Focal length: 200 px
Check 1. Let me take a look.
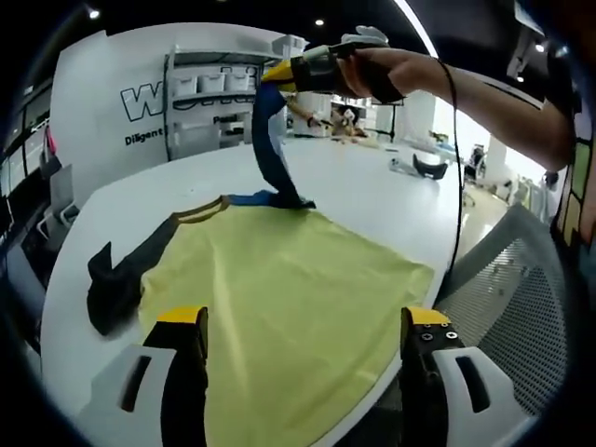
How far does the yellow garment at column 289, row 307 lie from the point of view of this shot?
Approximately 20.4 centimetres.
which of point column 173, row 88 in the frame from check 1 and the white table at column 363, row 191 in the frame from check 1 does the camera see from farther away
Point column 173, row 88 in the frame from check 1.
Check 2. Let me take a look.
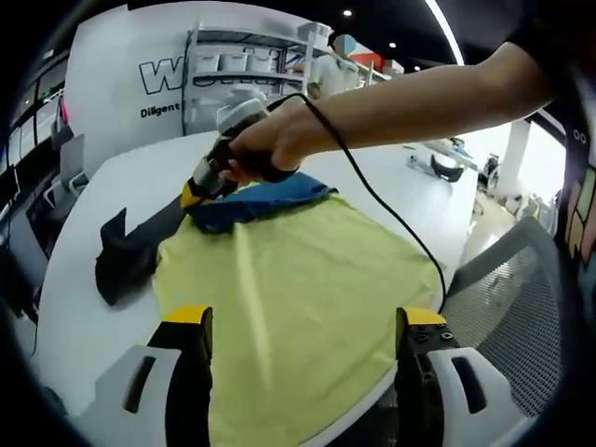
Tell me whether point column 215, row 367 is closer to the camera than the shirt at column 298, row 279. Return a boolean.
True
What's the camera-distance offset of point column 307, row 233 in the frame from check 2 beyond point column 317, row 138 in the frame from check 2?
Approximately 10.5 centimetres.
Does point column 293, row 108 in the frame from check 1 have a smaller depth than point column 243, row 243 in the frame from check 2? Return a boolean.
False
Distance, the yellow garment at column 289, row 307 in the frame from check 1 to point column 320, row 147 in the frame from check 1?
Approximately 103.9 centimetres.
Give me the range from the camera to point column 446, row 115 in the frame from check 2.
Approximately 13.1 centimetres.
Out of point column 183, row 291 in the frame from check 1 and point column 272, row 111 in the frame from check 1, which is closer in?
Point column 183, row 291 in the frame from check 1.
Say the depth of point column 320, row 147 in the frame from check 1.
Approximately 108.9 centimetres.
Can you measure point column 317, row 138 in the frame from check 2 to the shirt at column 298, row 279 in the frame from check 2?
Approximately 15.4 centimetres.
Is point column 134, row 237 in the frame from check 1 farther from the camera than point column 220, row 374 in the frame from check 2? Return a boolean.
True
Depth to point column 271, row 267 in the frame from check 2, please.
Approximately 22.7 centimetres.
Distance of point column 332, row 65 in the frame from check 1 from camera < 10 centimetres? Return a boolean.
False
